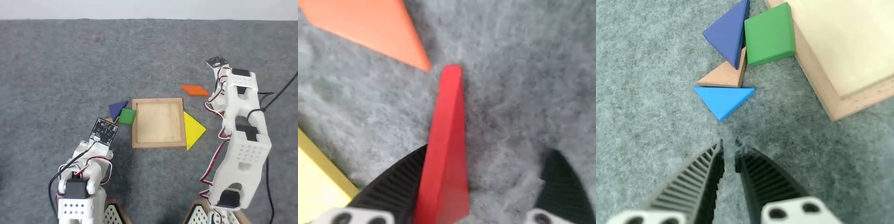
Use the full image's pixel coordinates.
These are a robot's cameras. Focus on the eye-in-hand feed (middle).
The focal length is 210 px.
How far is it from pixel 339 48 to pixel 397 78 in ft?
0.089

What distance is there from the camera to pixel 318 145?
114 millimetres

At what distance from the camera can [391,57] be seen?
9.4cm

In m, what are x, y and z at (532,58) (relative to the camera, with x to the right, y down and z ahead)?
(0.036, -0.024, 0.092)

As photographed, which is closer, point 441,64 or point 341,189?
point 441,64

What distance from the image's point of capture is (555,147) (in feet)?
0.365

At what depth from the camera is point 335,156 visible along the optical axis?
11.8 cm

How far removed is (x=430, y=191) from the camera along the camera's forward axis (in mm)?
85

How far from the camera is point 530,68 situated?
3.70 inches

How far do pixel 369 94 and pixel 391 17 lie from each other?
0.125 feet

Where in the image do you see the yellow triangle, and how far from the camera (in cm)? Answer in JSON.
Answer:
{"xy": [317, 187], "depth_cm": 12.3}

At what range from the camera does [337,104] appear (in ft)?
0.341

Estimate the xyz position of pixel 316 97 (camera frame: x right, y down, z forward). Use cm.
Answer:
(-6.6, -0.7, 10.2)

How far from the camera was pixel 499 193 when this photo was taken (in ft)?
0.415

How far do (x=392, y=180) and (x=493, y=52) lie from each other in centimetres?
7.0

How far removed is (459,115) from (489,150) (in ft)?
0.096

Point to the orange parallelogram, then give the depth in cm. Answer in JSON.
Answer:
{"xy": [368, 25], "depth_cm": 8.2}

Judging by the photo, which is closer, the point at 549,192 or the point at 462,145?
the point at 549,192
